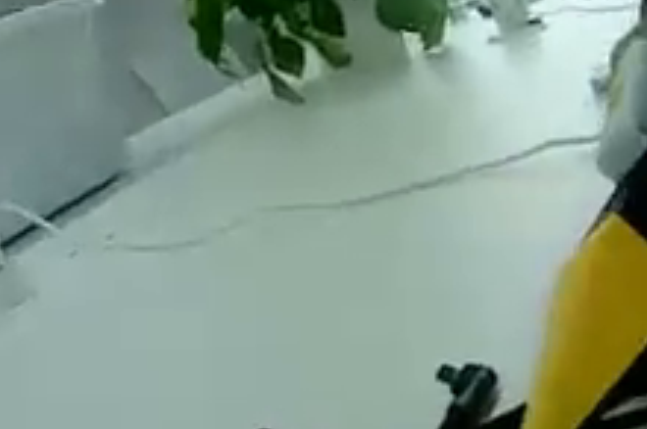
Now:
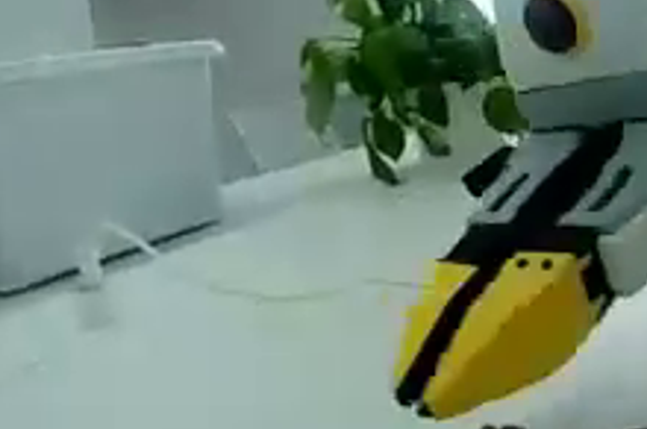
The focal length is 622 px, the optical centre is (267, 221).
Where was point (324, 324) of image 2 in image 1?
[228, 264]
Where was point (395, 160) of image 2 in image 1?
[297, 77]
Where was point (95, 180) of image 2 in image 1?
out of view
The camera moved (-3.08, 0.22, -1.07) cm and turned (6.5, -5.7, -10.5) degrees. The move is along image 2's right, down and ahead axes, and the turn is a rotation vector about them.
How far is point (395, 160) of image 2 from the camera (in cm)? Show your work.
Same point in image 1: (297, 77)
Lens distortion: small
With the camera's turn undone = (297, 77) rotated by (-6.5, 5.7, 10.5) degrees = (377, 162)
Disparity in x = 377 - 395 = -18 px
Pixels from centre = 377 - 267 = 110 px
Depth = (focal length * move right - pixels from centre * move ahead) / disparity = (622 * (-3.08) - 110 * (-1.07)) / (-18) = (-1915.76 - (-117.7)) / (-18) = -1798.06 / (-18) = 99.9 cm
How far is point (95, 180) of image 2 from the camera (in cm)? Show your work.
Same point in image 1: out of view, so can't triangulate
Estimated depth ≈ 69.6 cm
